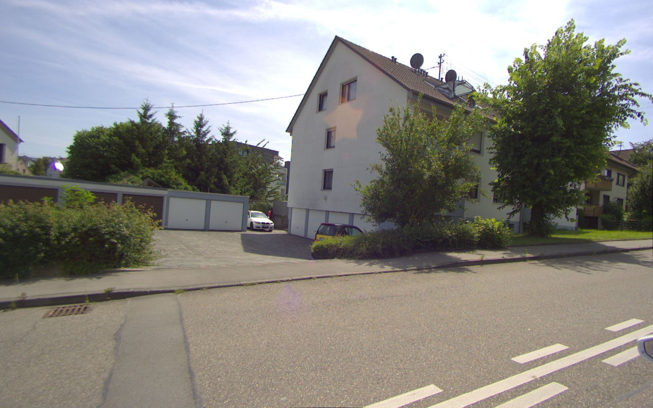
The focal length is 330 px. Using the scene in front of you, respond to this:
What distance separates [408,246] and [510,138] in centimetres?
901

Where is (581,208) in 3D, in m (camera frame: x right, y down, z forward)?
(24.39, 0.23, 32.37)

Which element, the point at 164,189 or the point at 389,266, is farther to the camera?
the point at 164,189

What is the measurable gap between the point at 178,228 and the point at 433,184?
1620 centimetres

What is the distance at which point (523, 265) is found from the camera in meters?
8.69

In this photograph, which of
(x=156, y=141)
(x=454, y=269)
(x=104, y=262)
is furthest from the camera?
(x=156, y=141)

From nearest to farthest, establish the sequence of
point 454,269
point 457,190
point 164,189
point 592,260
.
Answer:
1. point 454,269
2. point 592,260
3. point 457,190
4. point 164,189

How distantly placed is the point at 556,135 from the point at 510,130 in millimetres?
1890

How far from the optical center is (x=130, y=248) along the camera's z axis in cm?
717

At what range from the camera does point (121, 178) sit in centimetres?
2269

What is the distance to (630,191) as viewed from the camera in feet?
101

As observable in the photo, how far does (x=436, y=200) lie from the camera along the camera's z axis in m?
10.6

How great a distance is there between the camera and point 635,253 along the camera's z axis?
11376 millimetres

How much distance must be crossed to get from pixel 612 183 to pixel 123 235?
153 feet

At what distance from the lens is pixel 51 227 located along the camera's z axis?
5.99 metres

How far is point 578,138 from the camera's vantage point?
14.7 metres

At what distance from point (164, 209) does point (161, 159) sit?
22.4 ft

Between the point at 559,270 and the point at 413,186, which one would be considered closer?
the point at 559,270

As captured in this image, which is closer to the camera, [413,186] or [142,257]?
[142,257]

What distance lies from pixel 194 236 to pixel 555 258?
1547 cm

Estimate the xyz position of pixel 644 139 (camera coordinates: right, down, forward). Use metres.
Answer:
(47.59, -9.74, 50.57)

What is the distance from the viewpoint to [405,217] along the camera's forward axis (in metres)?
11.1

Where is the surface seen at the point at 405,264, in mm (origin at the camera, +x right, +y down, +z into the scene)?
(1814, 1326, 7959)
